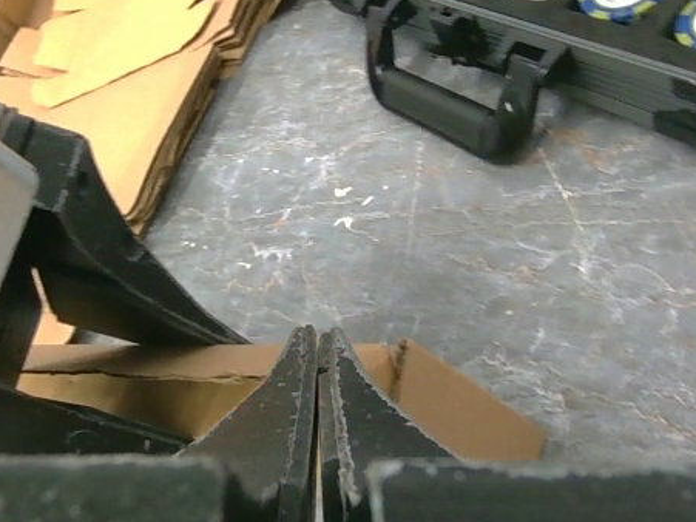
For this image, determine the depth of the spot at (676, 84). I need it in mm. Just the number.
277
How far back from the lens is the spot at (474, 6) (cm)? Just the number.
35.4
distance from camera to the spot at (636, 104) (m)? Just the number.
0.308
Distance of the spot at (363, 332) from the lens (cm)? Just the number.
35.4
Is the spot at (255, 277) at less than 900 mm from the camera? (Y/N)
Y
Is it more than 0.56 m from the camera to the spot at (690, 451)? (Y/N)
N
